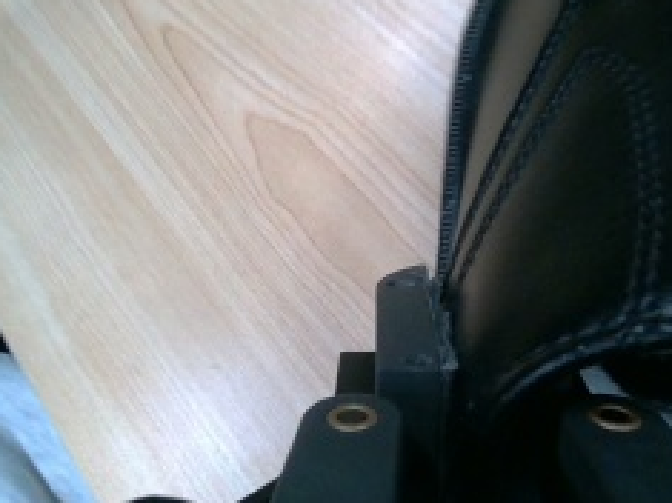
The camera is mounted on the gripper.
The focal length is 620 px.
camera range to the spot at (144,258) (centimeters):
22.7
the spot at (138,450) vs the spot at (461,358) closest:
spot at (461,358)
camera depth of the spot at (293,230) (centimeters):
20.5
